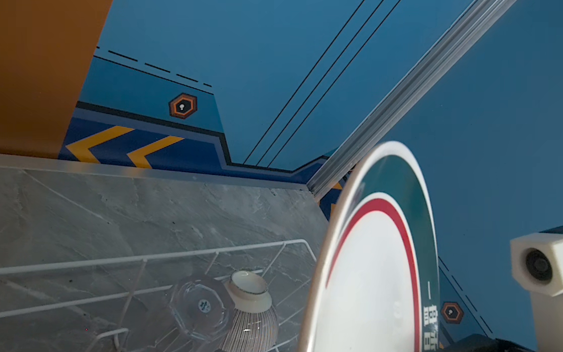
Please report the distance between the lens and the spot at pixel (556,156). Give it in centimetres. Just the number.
59.0
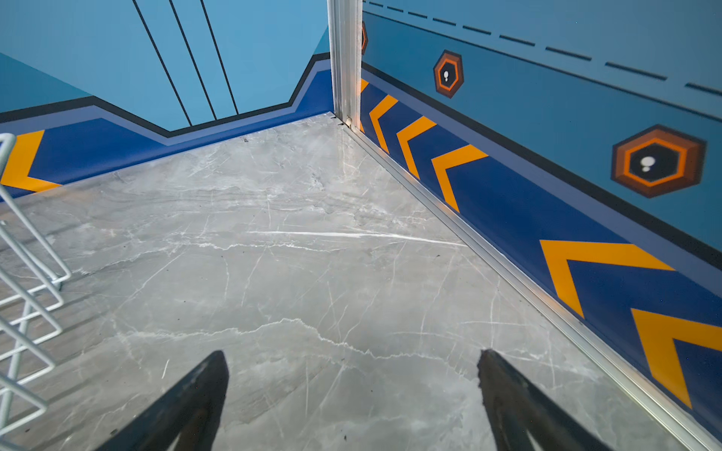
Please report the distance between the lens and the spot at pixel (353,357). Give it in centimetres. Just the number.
19.2
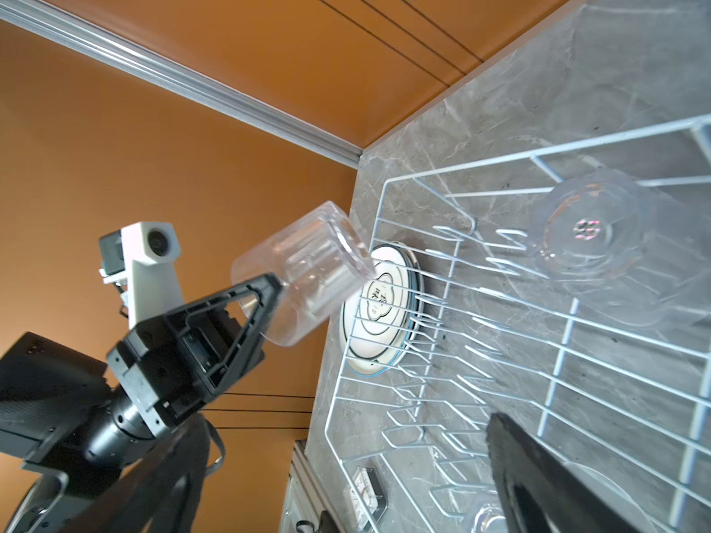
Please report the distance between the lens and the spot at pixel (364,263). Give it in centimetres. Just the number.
22.4
